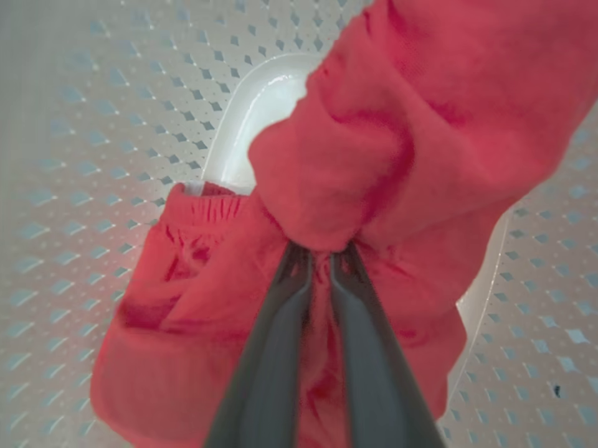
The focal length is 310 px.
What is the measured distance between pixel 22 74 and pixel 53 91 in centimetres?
1.2

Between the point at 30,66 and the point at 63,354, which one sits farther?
the point at 63,354

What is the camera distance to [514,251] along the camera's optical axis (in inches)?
5.52

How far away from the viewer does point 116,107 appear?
0.147 meters

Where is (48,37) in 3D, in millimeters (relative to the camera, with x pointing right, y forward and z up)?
(-89, 110, 66)

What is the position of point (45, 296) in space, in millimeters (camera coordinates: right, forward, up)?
(-113, 144, -32)

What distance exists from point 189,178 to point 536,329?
0.679 ft

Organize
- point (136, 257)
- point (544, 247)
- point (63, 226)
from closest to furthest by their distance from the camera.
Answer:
1. point (544, 247)
2. point (63, 226)
3. point (136, 257)

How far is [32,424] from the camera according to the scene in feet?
0.468

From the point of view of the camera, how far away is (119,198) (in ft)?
0.556

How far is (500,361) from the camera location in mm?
135

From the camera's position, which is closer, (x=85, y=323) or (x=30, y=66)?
(x=30, y=66)

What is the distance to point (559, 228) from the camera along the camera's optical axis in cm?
11.6

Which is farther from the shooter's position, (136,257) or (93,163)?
(136,257)

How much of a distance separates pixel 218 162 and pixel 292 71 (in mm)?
75

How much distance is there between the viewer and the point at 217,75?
179 mm

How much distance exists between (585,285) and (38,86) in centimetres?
21.5

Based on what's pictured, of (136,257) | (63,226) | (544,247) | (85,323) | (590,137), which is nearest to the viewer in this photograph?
(590,137)

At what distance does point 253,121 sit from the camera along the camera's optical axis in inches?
7.81

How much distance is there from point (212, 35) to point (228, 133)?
0.188 feet

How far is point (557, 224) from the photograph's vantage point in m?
0.117

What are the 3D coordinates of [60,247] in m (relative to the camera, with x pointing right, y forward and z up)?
(-0.107, 0.146, -0.011)

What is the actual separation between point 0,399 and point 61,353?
28 millimetres
